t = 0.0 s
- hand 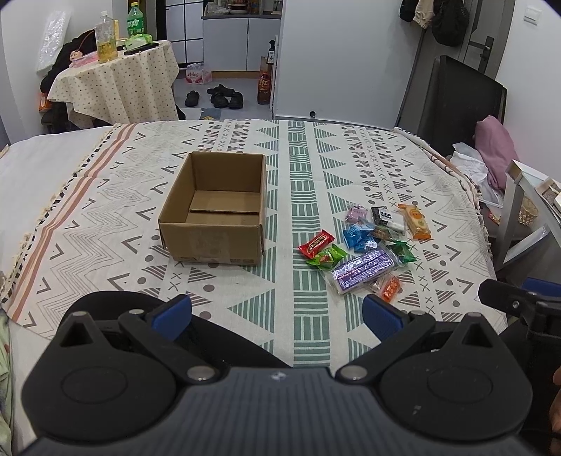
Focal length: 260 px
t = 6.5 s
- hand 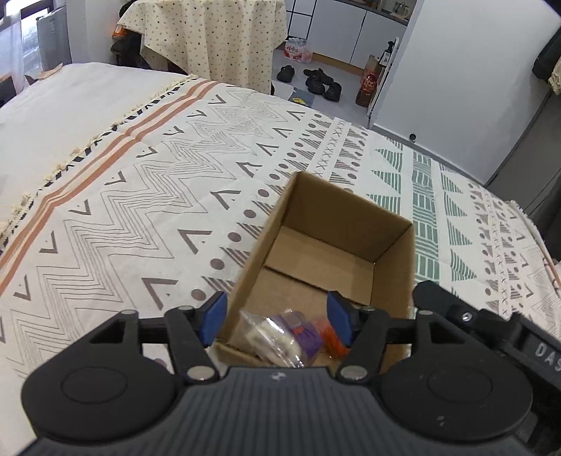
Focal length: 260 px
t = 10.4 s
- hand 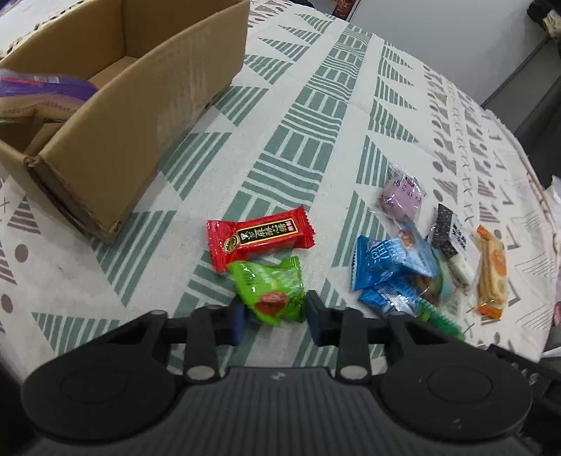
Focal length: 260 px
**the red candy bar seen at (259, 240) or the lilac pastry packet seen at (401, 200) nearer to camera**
the red candy bar

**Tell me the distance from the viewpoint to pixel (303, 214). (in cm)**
17.5 centimeters

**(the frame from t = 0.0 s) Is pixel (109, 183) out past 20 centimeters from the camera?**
yep

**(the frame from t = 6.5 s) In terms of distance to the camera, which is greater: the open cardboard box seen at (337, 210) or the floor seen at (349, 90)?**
the floor

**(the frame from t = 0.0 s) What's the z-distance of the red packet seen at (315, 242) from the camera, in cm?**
45.2 centimeters

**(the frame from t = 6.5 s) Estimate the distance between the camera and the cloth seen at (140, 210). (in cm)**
33.5 centimeters

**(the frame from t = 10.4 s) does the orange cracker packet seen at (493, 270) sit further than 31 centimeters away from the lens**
nope

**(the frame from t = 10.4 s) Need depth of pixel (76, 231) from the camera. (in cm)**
14.5 centimeters

